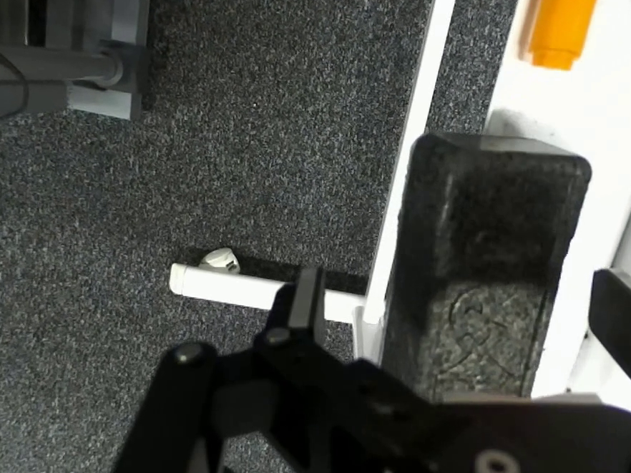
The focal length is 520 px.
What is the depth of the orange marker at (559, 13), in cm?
17.0
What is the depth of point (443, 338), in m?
0.166
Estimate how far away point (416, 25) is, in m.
0.836
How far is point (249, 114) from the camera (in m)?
0.876
